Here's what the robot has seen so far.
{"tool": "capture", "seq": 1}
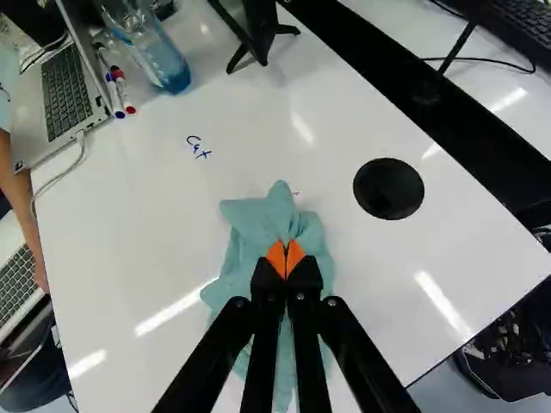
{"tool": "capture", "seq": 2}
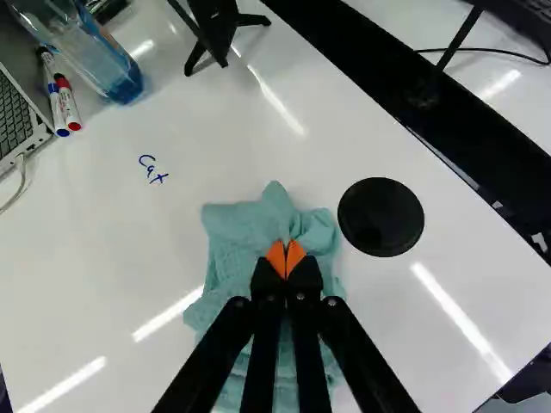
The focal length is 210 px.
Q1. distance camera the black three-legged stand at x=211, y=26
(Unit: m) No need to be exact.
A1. 0.22 m

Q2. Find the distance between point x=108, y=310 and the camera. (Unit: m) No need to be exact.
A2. 0.24 m

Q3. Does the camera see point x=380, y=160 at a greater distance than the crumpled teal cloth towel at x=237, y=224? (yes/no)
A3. Yes

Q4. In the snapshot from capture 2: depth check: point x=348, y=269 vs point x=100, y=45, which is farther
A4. Point x=100, y=45

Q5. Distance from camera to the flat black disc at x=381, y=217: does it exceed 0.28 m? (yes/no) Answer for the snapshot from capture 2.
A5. No

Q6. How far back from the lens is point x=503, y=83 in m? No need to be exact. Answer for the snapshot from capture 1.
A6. 0.28 m

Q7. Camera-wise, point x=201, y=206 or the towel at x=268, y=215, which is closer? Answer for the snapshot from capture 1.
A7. The towel at x=268, y=215

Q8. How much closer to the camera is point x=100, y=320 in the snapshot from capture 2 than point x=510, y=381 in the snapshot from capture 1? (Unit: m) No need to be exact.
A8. 0.42 m

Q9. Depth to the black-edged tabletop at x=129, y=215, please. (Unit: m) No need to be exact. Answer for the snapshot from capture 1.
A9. 0.32 m

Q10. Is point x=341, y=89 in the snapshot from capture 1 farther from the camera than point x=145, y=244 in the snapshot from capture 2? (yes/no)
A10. Yes

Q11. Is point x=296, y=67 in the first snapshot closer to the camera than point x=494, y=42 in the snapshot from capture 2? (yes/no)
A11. No

